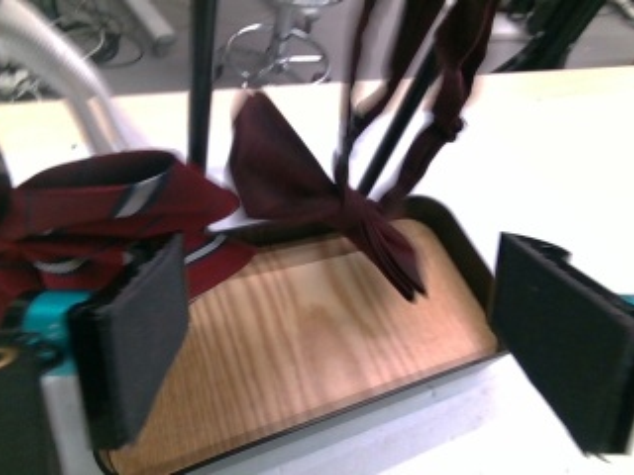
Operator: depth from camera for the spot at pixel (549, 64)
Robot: 1287 millimetres
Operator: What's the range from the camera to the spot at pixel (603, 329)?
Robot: 70 millimetres
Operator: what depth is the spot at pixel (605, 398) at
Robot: 69 millimetres
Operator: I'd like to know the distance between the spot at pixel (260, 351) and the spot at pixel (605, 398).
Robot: 153 millimetres
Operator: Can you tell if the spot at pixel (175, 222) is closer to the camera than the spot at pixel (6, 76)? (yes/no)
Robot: Yes
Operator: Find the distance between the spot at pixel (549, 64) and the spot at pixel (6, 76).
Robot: 1527 millimetres
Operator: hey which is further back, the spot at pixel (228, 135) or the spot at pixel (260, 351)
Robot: The spot at pixel (228, 135)
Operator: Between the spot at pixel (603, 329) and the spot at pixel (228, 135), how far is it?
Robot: 280 millimetres
